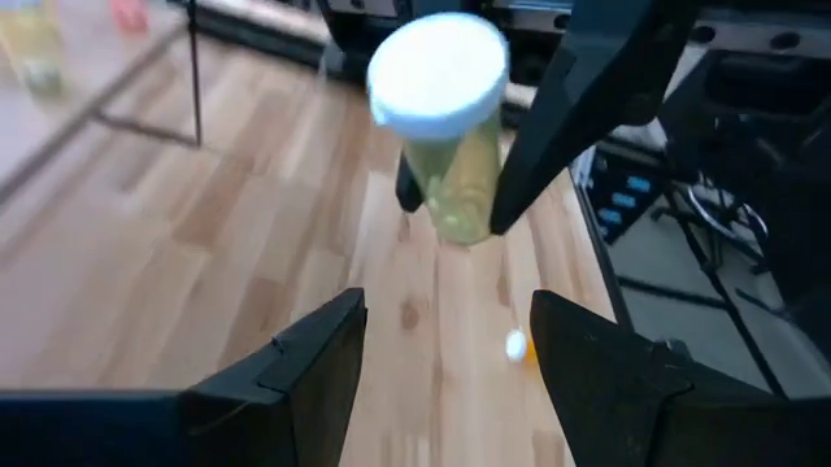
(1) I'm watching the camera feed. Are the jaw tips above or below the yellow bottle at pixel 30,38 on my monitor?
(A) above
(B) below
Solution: B
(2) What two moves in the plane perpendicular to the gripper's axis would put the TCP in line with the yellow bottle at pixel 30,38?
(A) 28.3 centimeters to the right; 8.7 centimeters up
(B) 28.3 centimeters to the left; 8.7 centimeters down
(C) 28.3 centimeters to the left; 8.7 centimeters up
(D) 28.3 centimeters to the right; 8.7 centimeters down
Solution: C
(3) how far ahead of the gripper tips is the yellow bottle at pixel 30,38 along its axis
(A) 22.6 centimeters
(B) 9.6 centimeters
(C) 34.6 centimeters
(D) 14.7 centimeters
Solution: A
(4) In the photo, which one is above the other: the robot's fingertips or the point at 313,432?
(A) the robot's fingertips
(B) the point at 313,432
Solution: A
